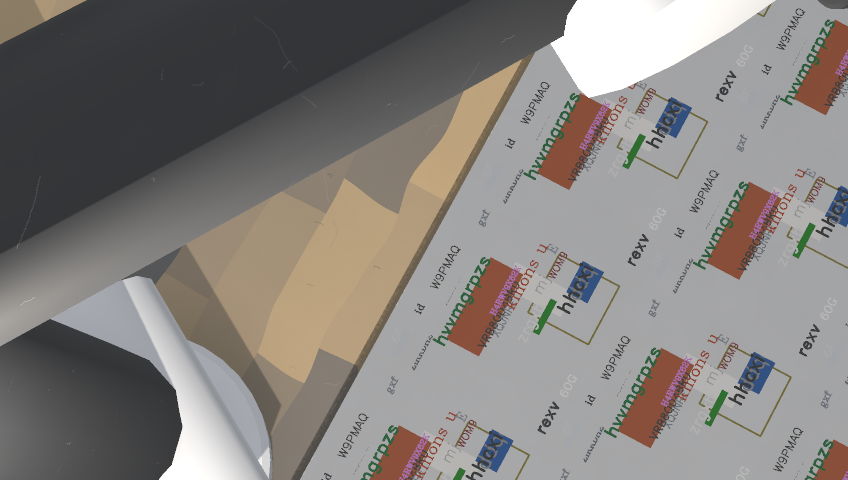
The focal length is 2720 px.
Is the spot at pixel x=38, y=4 out past 0.6 metres from the camera? Answer yes or no. Answer: Yes.
depth from camera for the spot at pixel x=248, y=390
[meters] Leave out the unit. Answer: 1.42
How distant is the spot at pixel x=38, y=4 from the spot at pixel x=561, y=475, in meters? Leave out the unit. Answer: 1.00
Pick the farther one: the spot at pixel x=58, y=349 or the spot at pixel x=174, y=131. Answer: spot at pixel x=58, y=349
please estimate depth for the spot at pixel x=673, y=131
[meters] Leave out the unit. Answer: 2.44
Does the gap between the lens and the spot at pixel x=792, y=366 exceed 4 metres? Answer yes or no. Answer: No.
